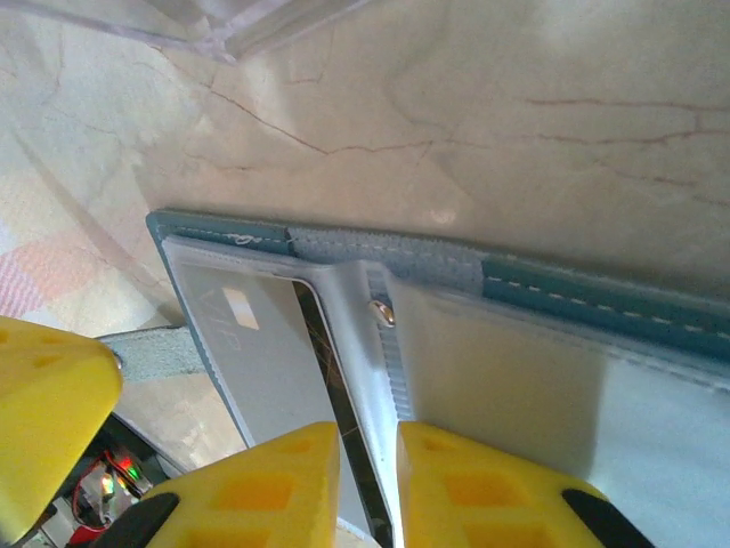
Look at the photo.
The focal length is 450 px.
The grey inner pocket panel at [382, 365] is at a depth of 0.10 meters.
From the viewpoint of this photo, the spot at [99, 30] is 0.10 meters away.
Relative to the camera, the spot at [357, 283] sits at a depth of 0.09 meters.
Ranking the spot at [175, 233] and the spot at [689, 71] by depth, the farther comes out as the spot at [175, 233].
